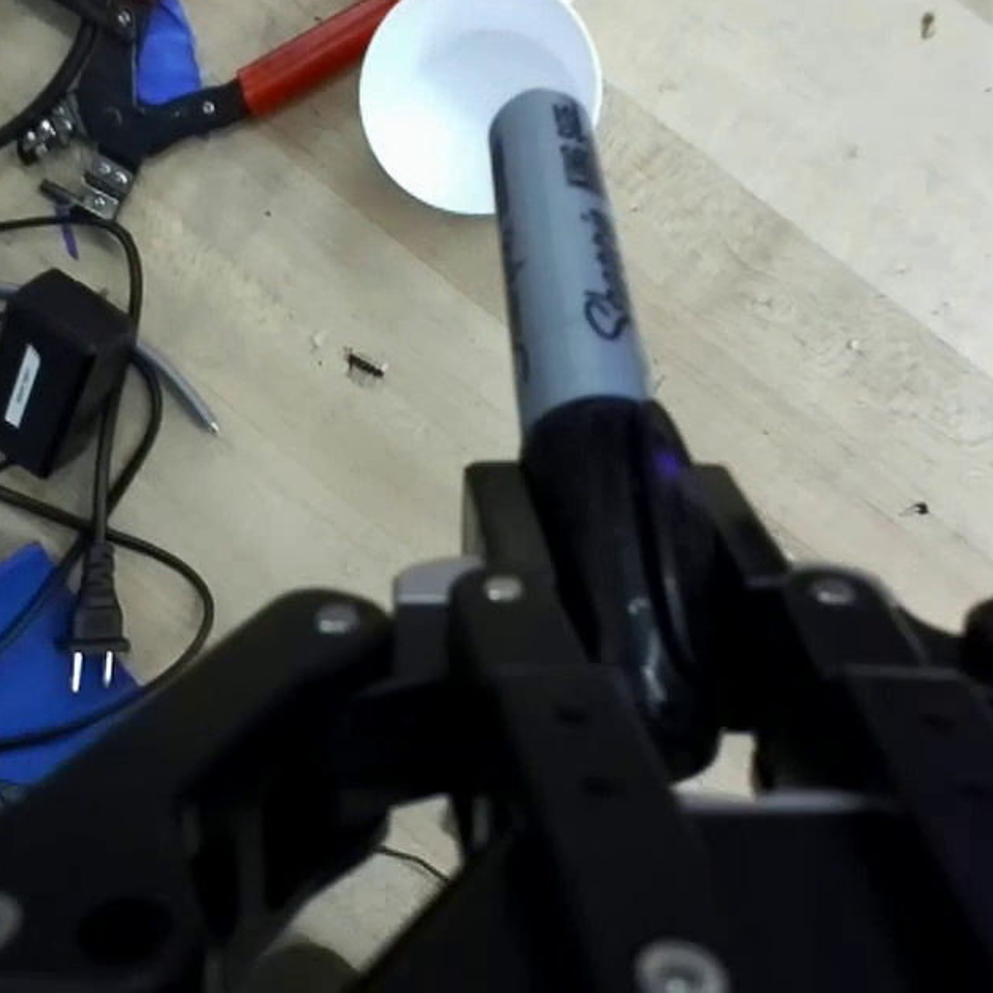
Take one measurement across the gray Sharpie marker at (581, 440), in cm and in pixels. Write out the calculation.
Physical size ~ 2.2 cm
Endpoints: (518, 459), (666, 415)
Apparent size = sqrt((666 - 518)**2 + (459 - 415)**2) = 154 px
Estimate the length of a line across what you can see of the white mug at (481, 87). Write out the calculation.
Physical size ~ 7.3 cm
Endpoints: (364, 130), (595, 46)
Apparent size = sqrt((595 - 364)**2 + (130 - 46)**2) = 246 px
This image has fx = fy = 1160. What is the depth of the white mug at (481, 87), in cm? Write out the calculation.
Depth = focal length * physical size / apparent size = 1160 * 7.3 / 246 = 34.4 cm
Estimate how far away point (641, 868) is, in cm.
7.8
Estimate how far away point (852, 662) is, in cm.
11.2
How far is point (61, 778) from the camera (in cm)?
9.5
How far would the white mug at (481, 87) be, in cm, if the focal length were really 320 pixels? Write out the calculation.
Depth = focal length * physical size / apparent size = 320 * 7.3 / 246 = 9.5 cm
